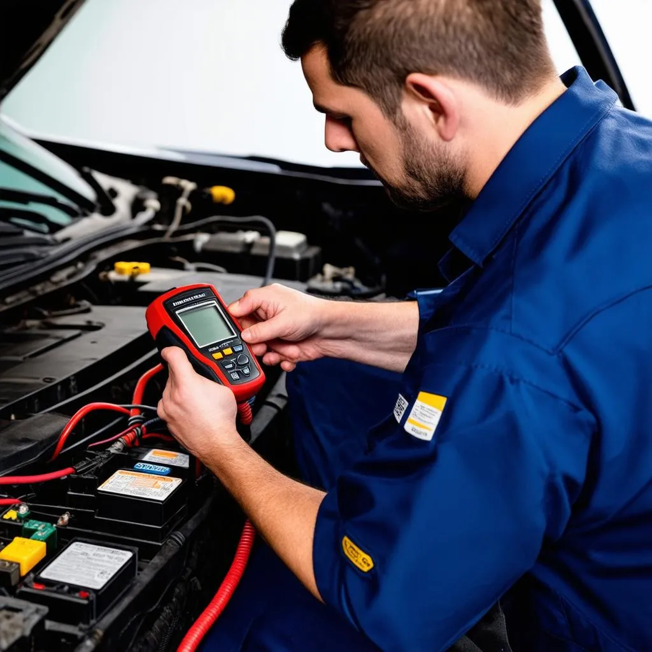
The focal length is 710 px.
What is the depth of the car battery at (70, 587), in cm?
65.8
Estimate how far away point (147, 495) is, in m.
0.772
